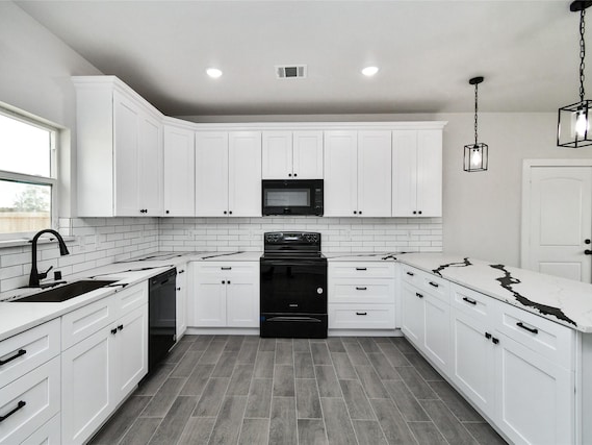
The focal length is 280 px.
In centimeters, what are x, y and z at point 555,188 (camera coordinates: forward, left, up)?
(392, -345, 46)

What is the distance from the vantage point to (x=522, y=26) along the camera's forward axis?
6.99ft

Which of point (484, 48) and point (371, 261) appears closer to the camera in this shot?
point (484, 48)

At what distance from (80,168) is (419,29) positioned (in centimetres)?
293

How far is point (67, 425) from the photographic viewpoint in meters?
1.40

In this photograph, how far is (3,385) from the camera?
1065 mm

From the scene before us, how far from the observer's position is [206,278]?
322 cm

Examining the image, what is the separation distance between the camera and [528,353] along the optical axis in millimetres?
1564

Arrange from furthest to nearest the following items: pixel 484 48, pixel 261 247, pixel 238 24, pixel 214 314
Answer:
1. pixel 261 247
2. pixel 214 314
3. pixel 484 48
4. pixel 238 24

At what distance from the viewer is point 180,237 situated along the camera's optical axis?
3751 millimetres

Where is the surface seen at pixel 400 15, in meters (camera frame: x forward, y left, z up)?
(1.96, -0.71, 1.43)

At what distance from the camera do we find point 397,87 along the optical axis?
10.1 ft

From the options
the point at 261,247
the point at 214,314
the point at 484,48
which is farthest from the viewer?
the point at 261,247

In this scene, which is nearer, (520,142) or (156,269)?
(156,269)

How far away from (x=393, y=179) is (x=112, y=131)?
10.0 feet

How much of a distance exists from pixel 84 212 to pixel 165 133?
1.40 metres

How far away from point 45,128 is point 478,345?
354cm

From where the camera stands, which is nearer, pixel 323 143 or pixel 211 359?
pixel 211 359

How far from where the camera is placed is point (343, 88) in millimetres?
3026

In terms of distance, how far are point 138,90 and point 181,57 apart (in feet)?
3.25

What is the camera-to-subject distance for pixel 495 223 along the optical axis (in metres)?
3.92

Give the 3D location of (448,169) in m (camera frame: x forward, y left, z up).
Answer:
(3.86, -2.04, 0.71)

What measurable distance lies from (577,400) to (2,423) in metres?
2.46
